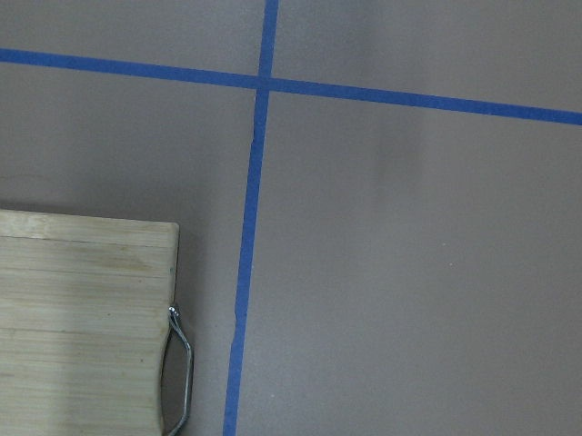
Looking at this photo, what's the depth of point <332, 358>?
342 mm, roughly.
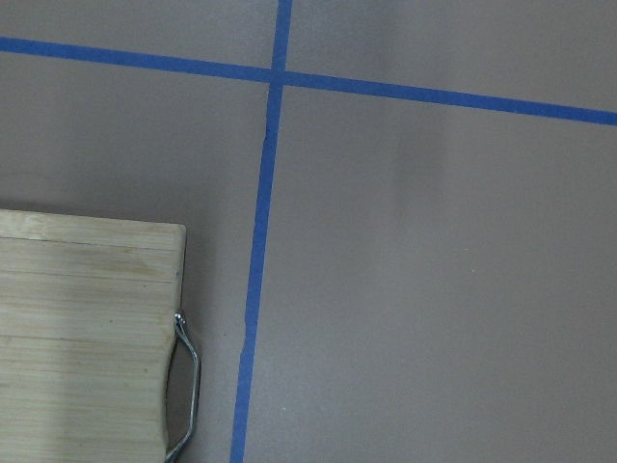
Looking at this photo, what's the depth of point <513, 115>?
350 mm, roughly.
